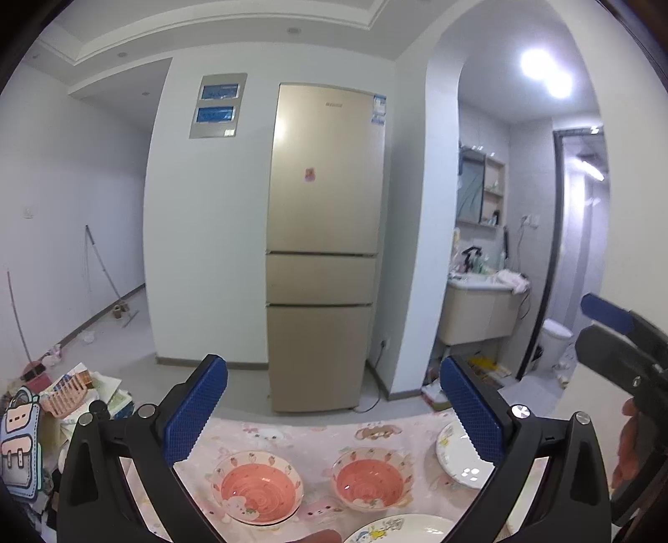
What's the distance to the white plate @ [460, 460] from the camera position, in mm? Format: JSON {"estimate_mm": 357}
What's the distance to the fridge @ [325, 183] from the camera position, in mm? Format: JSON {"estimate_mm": 1087}
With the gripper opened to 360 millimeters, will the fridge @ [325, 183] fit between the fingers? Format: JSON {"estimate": false}
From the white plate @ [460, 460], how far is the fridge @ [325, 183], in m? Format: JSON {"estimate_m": 1.102}
